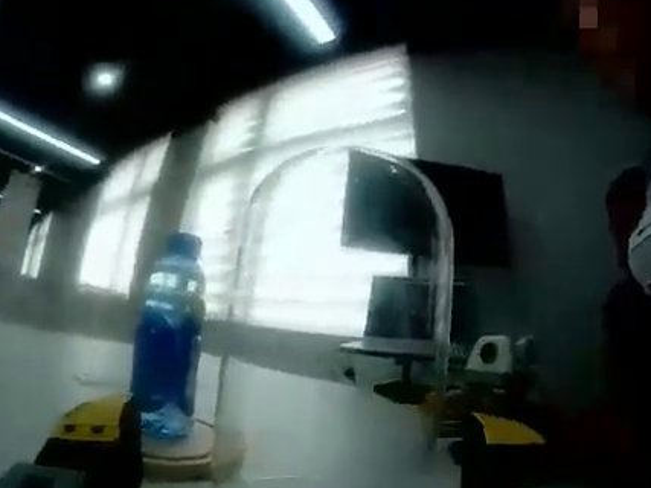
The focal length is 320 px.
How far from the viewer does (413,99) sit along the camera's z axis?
174.7 cm

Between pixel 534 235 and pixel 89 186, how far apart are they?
5.240m

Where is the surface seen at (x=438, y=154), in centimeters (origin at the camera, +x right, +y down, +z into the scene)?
(57.7, -46.3, 154.8)

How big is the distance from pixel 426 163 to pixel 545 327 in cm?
78.8

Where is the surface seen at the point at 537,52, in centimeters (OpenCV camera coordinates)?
(127.7, -118.5, 138.2)

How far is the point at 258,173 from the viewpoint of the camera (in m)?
2.213

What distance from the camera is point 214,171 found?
8.257ft

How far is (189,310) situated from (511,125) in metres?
1.655

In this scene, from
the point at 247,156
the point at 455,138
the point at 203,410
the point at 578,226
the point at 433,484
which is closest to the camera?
the point at 433,484

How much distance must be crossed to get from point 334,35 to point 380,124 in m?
0.751

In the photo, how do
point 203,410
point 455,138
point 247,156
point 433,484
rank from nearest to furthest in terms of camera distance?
1. point 433,484
2. point 203,410
3. point 455,138
4. point 247,156

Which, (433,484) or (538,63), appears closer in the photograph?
(433,484)

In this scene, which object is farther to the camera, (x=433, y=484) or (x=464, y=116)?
(x=464, y=116)

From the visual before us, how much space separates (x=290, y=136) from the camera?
2.168 meters

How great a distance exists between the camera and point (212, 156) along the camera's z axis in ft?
8.554

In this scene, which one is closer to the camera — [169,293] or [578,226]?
[169,293]

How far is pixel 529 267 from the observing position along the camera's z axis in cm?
112.2

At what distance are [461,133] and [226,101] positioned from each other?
7.455 feet

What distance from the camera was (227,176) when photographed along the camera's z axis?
2.393m

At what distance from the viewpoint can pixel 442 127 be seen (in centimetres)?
158.7

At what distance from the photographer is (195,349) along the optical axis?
0.293m

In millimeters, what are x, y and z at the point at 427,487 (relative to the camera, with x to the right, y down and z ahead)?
(107, 239, 244)

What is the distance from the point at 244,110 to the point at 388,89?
1328 millimetres
